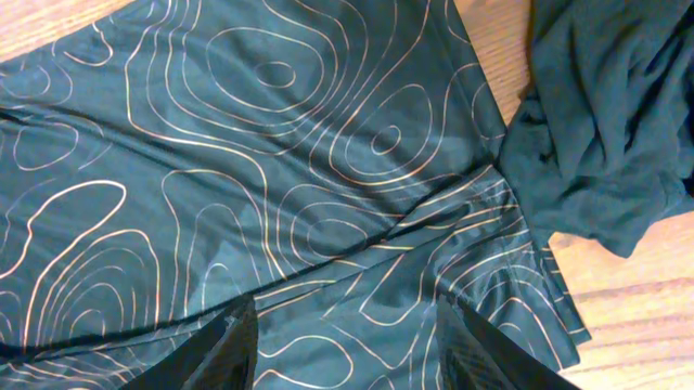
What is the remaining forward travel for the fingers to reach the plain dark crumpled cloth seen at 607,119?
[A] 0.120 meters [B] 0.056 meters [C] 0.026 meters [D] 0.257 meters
[A] 0.120 meters
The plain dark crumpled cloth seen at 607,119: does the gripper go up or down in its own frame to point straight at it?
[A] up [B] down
[A] up
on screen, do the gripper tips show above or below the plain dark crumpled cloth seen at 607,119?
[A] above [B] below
[B] below
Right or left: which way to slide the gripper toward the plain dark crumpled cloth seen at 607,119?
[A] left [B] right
[B] right
